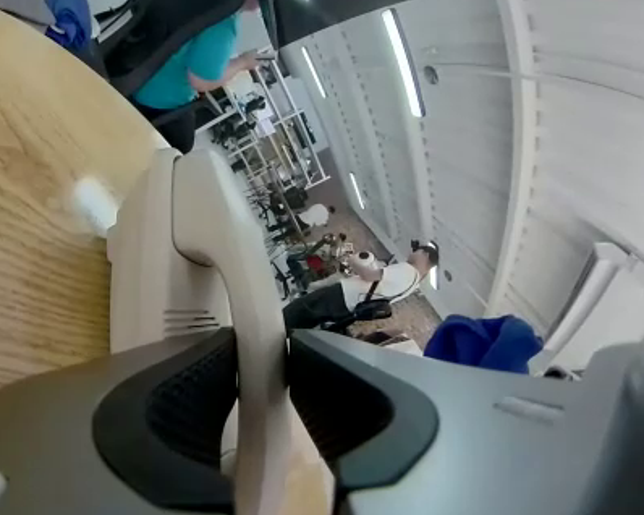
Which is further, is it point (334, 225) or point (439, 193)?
point (334, 225)

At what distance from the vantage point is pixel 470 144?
2.487 metres

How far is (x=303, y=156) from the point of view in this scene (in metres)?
4.206

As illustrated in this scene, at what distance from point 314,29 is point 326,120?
155.30 inches

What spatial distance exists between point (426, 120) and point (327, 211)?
2256 millimetres

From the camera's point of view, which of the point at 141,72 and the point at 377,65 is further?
the point at 377,65

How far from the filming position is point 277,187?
13.624 feet

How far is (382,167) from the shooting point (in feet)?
14.723

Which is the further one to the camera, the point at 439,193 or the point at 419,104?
the point at 439,193

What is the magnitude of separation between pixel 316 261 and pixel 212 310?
150.43 inches

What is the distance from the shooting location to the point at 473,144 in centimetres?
245.0

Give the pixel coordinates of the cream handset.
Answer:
(224,277)

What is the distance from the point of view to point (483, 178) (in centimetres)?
259.9

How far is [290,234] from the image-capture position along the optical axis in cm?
423.4

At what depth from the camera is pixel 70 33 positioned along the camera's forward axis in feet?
0.457

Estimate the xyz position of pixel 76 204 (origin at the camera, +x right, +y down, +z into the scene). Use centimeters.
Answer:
(-14.0, -2.5, 9.4)

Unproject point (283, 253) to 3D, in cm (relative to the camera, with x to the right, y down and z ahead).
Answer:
(-59.1, -5.7, 384.7)

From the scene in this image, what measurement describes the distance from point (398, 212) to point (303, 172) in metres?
2.061
